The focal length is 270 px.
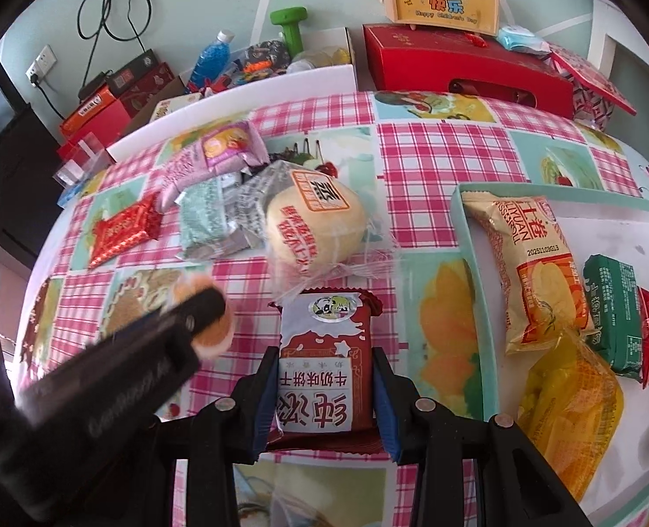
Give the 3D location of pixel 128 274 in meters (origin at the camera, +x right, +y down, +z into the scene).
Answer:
(-0.179, 0.006, 0.198)

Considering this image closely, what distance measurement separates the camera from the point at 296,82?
26.4cm

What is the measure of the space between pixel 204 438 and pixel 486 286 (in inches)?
6.16

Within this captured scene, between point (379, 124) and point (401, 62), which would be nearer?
point (379, 124)

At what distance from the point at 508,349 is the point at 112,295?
29.8cm

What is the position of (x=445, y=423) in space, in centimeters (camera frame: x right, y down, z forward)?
(3.6, 4.7, 6.3)

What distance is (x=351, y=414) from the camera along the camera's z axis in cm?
9.1

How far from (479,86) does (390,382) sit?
39.9cm

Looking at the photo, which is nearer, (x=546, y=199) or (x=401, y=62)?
(x=546, y=199)

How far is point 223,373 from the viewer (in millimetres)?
143

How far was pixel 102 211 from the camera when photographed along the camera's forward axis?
253 millimetres

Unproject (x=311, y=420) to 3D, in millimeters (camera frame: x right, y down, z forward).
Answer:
(-5, 60, 90)

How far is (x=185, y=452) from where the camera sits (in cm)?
5.8

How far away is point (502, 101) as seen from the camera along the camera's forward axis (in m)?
0.213

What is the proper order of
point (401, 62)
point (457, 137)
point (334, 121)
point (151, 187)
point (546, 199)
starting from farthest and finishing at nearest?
point (401, 62)
point (151, 187)
point (334, 121)
point (457, 137)
point (546, 199)

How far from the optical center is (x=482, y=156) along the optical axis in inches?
7.25

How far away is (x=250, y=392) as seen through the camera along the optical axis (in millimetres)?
81

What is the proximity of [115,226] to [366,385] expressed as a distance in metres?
0.283

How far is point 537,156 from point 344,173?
183 millimetres

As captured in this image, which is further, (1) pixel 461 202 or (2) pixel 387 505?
(1) pixel 461 202

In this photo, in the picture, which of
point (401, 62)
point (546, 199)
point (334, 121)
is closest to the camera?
point (546, 199)

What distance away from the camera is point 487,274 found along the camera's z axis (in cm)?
14.2

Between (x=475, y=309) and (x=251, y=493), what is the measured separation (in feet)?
0.529
